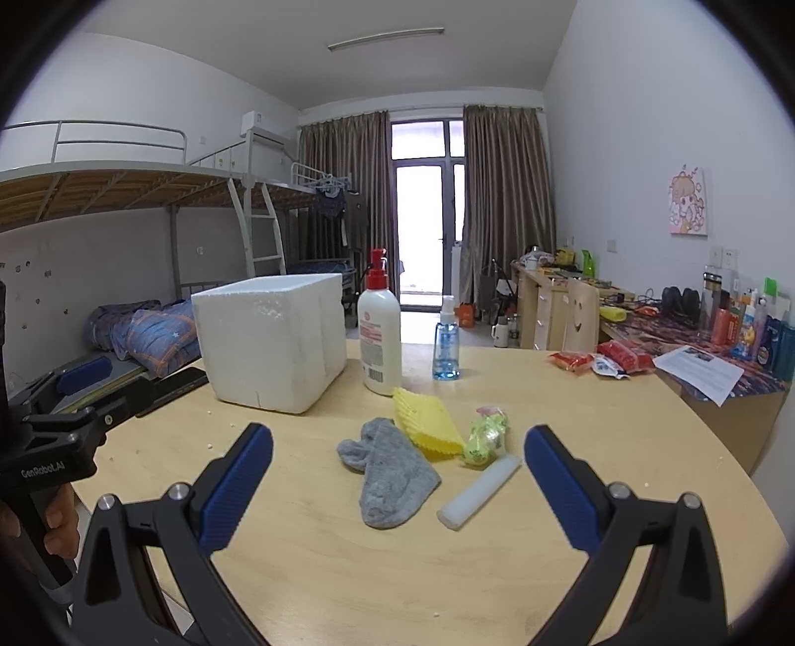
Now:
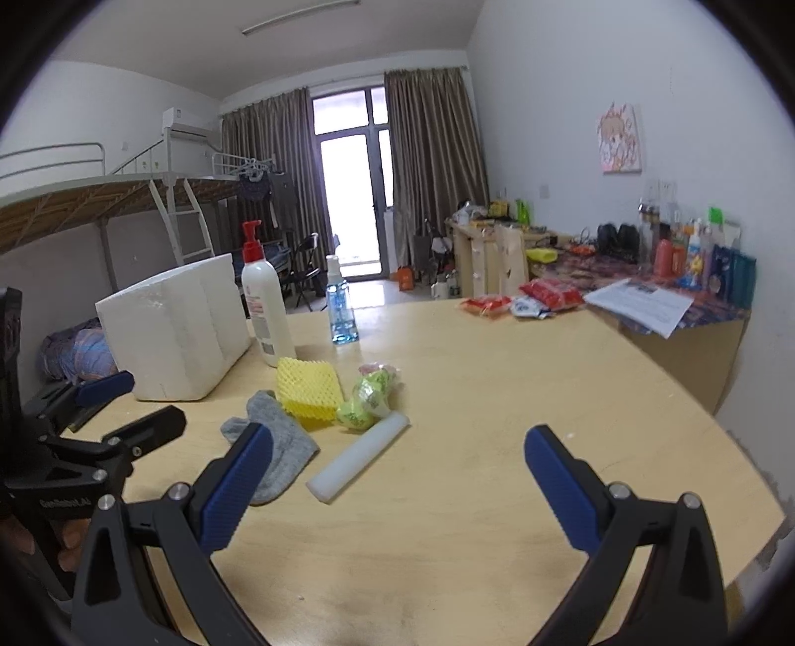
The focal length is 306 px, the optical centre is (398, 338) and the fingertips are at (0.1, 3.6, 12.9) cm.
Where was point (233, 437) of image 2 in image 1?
[351, 460]
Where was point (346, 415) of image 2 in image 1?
[471, 451]
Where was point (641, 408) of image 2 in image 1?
[699, 467]
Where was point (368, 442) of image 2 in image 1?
[490, 478]
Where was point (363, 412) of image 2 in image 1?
[487, 450]
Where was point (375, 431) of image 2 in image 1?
[495, 468]
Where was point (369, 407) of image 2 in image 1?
[493, 447]
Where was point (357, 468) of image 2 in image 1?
[481, 501]
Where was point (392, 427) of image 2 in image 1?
[508, 466]
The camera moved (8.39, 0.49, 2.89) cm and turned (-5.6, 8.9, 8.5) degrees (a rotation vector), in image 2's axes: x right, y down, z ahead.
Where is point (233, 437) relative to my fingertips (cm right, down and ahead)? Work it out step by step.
Same point in image 1: (351, 460)
Lens distortion: too large to triangulate
Depth ≈ 24.4 cm
Right of the camera ≈ -15.3 cm
Down from the camera ≈ 9.2 cm
Offset = (right, down, depth) - fingertips = (-15.3, 9.2, 24.4) - (0.1, 3.6, 12.9) = (-15.4, 5.6, 11.5) cm
Between the fingers? no
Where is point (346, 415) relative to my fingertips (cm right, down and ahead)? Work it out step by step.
Same point in image 1: (471, 451)
Lens distortion: too large to triangulate
Depth ≈ 25.3 cm
Right of the camera ≈ -4.4 cm
Down from the camera ≈ 6.5 cm
Offset = (right, down, depth) - fingertips = (-4.4, 6.5, 25.3) - (0.1, 3.6, 12.9) = (-4.5, 2.9, 12.4) cm
Between the fingers? no
